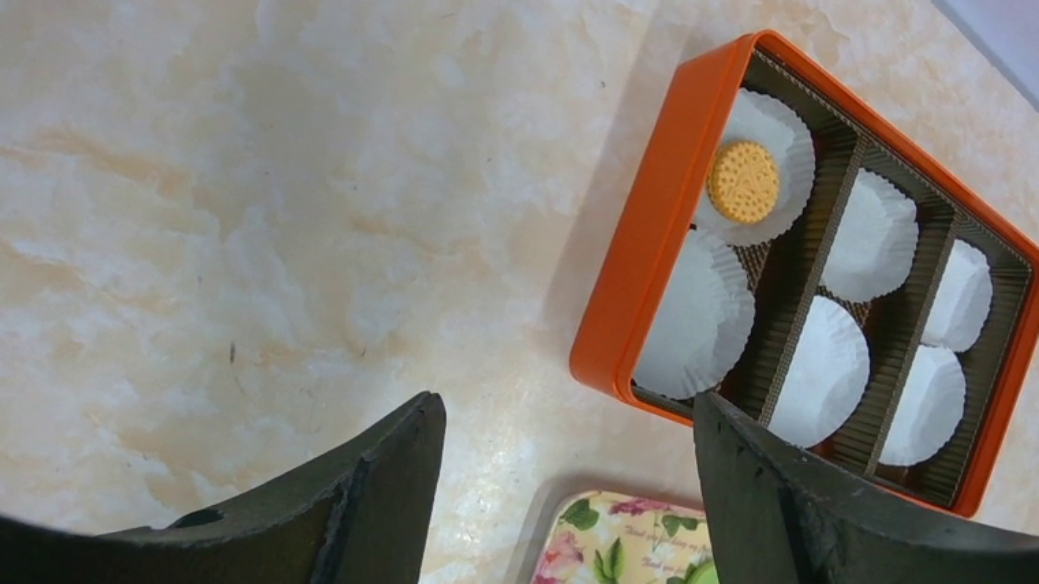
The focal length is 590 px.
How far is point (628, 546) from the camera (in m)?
0.360
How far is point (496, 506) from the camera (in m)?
0.323
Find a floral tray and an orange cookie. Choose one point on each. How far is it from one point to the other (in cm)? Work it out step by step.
Floral tray: pixel (627, 545), depth ≈ 35.9 cm
Orange cookie: pixel (743, 183), depth ≈ 34.8 cm
Offset in the image plane ≈ 22.8 cm
Depth offset = 35.9 − 34.8 = 1.1 cm
Total distance = √(offset in the image plane² + depth offset²) = √(22.8² + 1.1²) = 22.8 cm
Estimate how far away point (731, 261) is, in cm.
34.0
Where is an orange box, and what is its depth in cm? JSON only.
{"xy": [759, 62], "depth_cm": 30.9}
